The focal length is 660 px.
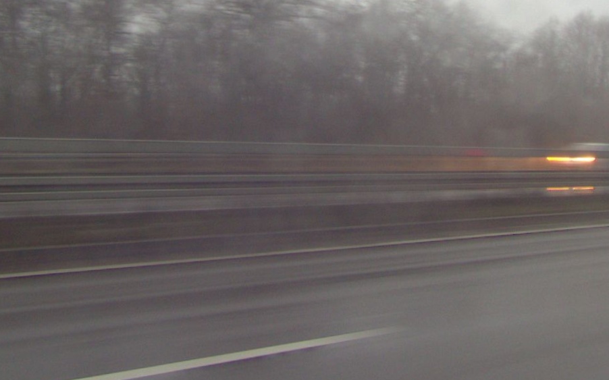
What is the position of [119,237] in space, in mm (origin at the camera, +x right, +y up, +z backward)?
(-2485, -604, -8865)

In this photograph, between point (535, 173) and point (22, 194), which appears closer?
point (22, 194)

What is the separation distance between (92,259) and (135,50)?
116 ft

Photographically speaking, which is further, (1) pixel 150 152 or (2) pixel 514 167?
(2) pixel 514 167

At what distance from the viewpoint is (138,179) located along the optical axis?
9.75 meters

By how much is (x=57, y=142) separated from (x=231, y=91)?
4887 centimetres

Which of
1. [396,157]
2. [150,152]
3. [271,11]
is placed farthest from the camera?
[271,11]

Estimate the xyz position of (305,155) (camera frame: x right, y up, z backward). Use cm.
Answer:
(1, 59, -1173)

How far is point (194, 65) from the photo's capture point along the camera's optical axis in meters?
43.3

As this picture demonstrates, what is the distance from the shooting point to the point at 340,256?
8.46 meters

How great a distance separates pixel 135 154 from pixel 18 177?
174 cm

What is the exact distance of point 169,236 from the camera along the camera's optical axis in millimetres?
9283

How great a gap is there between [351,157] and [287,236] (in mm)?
2418

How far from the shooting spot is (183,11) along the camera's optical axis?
35.1 meters

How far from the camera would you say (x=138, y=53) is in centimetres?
4173

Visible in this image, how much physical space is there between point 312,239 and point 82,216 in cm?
325

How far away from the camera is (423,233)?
35.2 feet

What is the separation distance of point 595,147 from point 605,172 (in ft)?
2.09

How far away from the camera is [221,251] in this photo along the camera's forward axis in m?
9.06

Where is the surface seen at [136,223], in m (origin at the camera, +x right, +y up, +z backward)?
(-2.32, -0.44, -9.06)

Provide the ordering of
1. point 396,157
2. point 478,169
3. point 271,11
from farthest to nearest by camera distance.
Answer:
point 271,11 → point 478,169 → point 396,157

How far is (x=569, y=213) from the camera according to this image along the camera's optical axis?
1423cm

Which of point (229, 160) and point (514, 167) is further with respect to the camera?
point (514, 167)
